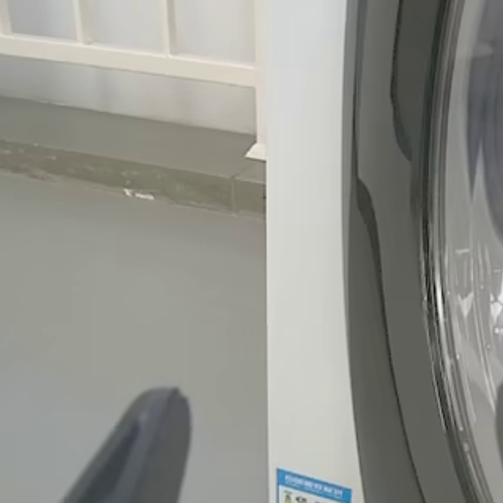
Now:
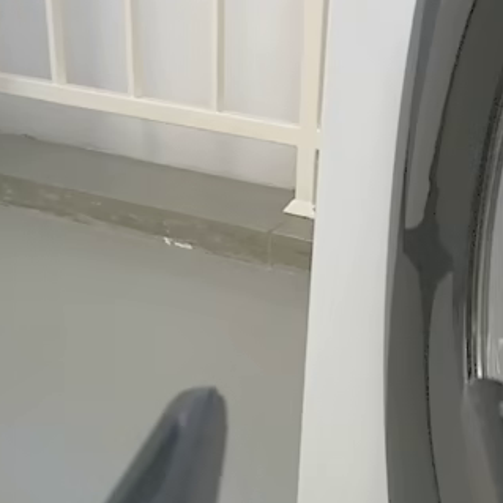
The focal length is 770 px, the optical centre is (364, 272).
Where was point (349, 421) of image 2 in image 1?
[312, 359]
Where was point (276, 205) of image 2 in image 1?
[238, 150]
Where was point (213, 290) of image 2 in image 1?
[178, 240]
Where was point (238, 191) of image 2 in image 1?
[199, 137]
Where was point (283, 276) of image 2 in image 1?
[247, 223]
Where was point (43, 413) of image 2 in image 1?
[8, 372]
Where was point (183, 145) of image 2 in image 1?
[139, 94]
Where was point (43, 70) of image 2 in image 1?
out of view
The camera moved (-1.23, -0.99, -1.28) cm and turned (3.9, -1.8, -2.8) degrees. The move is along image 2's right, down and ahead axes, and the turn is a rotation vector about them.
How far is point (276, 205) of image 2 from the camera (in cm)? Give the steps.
Same point in image 1: (238, 150)
Lens distortion: small
With the camera's turn undone = (238, 150) rotated by (-3.9, 1.8, 2.8) degrees = (268, 198)
Parallax in x = 268 − 276 = -8 px, too small to triangulate
Depth ≈ 136.3 cm
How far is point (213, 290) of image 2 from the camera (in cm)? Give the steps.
Same point in image 1: (178, 240)
Lens distortion: small
With the camera's turn undone = (178, 240) rotated by (-3.9, 1.8, 2.8) degrees = (204, 284)
Parallax in x = 204 − 213 = -9 px, too small to triangulate
Depth ≈ 122.3 cm
